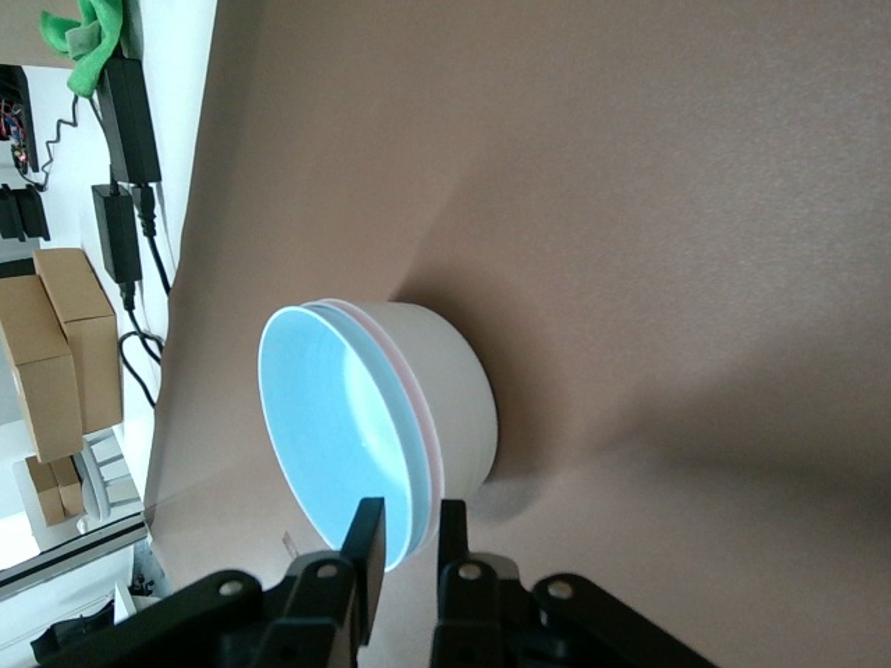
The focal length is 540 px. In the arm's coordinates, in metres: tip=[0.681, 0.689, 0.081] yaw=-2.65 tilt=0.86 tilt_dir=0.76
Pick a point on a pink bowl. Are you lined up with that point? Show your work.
Pink bowl: pixel (404, 375)
Spot straight below the gripper: (571, 441)
Gap right in the image ~ -0.043 m
Gap up in the image ~ 0.031 m
Image right, in the arm's axes = (cos(yaw), sin(yaw)) = (cos(-2.65), sin(-2.65)) = (-0.882, -0.472)
Image up, in the arm's axes = (-sin(yaw), cos(yaw)) = (0.472, -0.882)
Move = gap right * image right + gap up * image up = -0.043 * (-0.882, -0.472) + 0.031 * (0.472, -0.882) = (0.053, -0.007) m
Goal = tip + move = (0.681, 0.689) + (0.053, -0.007) = (0.734, 0.682) m
Distance to move = sqrt(0.053**2 + (-0.007)**2) = 0.053 m
Lined up (within 0.02 m)? 0.053 >= 0.02, so no
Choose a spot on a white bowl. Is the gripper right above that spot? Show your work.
White bowl: pixel (457, 404)
Spot straight below the gripper: (571, 441)
Gap right in the image ~ -0.034 m
Gap up in the image ~ 0.016 m
Image right, in the arm's axes = (cos(yaw), sin(yaw)) = (cos(-2.65), sin(-2.65)) = (-0.882, -0.472)
Image up, in the arm's axes = (-sin(yaw), cos(yaw)) = (0.472, -0.882)
Move = gap right * image right + gap up * image up = -0.034 * (-0.882, -0.472) + 0.016 * (0.472, -0.882) = (0.038, 0.002) m
Goal = tip + move = (0.681, 0.689) + (0.038, 0.002) = (0.719, 0.691) m
Distance to move = sqrt(0.038**2 + 0.002**2) = 0.038 m
Lined up (within 0.02 m)? 0.038 >= 0.02, so no
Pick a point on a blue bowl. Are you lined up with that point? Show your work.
Blue bowl: pixel (334, 433)
Spot straight below the gripper: (571, 441)
Gap right in the image ~ -0.126 m
Gap up in the image ~ -0.032 m
Image right, in the arm's axes = (cos(yaw), sin(yaw)) = (cos(-2.65), sin(-2.65)) = (-0.882, -0.472)
Image up, in the arm's axes = (-sin(yaw), cos(yaw)) = (0.472, -0.882)
Move = gap right * image right + gap up * image up = -0.126 * (-0.882, -0.472) + (-0.032) * (0.472, -0.882) = (0.096, 0.088) m
Goal = tip + move = (0.681, 0.689) + (0.096, 0.088) = (0.777, 0.777) m
Distance to move = sqrt(0.096**2 + 0.088**2) = 0.130 m
Lined up (within 0.02 m)? 0.130 >= 0.02, so no
